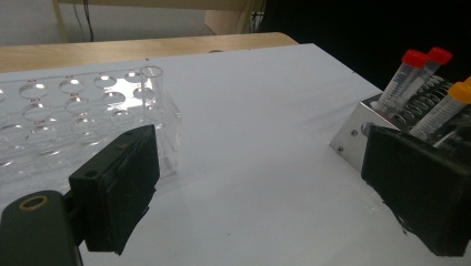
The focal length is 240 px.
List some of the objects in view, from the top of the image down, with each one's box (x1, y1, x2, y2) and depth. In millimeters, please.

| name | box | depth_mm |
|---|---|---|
| clear glass test tube | [394, 47, 452, 112] | 266 |
| clear glass test tube | [372, 49, 429, 114] | 246 |
| clear acrylic tube rack | [0, 66, 182, 211] | 148 |
| clear glass test tube | [409, 82, 471, 142] | 222 |

